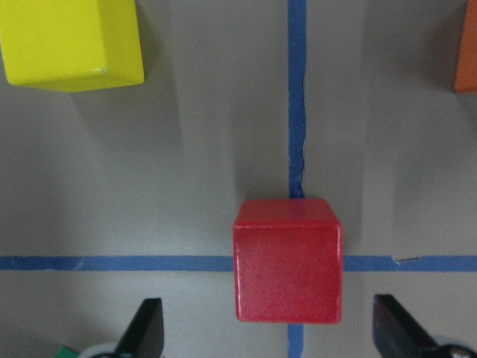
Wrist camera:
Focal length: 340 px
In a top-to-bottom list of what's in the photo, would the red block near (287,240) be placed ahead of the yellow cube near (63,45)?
no
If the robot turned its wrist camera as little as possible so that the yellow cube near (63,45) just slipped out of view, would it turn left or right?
right
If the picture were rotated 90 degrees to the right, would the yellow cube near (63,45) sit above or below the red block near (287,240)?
above
